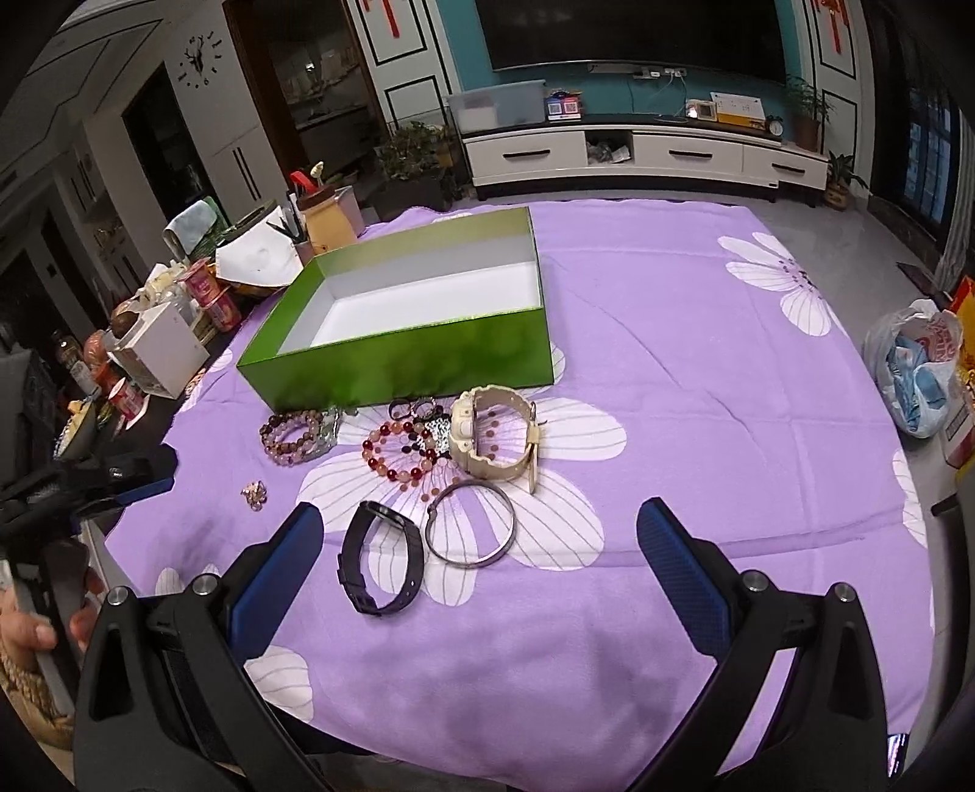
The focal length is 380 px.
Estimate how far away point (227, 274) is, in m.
0.447
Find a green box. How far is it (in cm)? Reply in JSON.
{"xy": [438, 309], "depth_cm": 39.2}
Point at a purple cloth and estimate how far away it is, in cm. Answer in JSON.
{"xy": [712, 386], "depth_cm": 25.2}
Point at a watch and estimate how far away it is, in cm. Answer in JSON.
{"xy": [475, 399], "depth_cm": 26.0}
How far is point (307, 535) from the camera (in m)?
0.096
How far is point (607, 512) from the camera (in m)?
0.212
